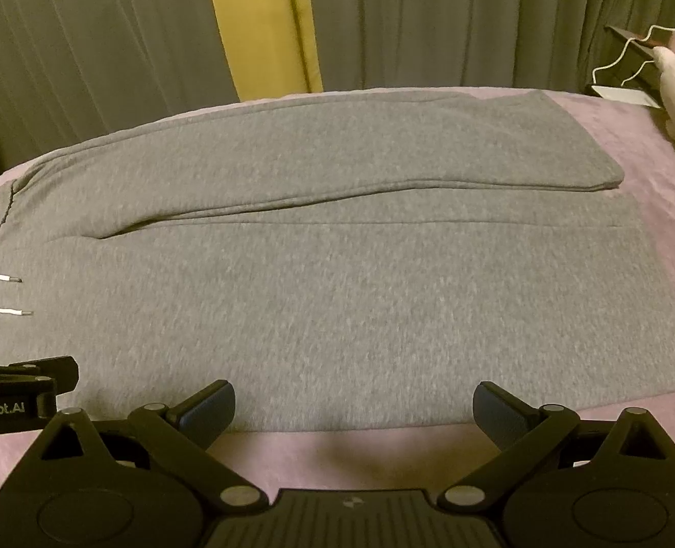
Say the depth of point (605,115).
Answer:
17.2 in.
How far is point (247,150) located from point (605,115)?
Answer:
20.5 in.
Determine whether point (671,214) is located at a distance greater than 6 in from the camera.
Answer:
Yep.
How far back from the lens is point (426,327)?
Answer:
10.2 in.
Say the depth of point (395,345).
Answer:
9.9 in.
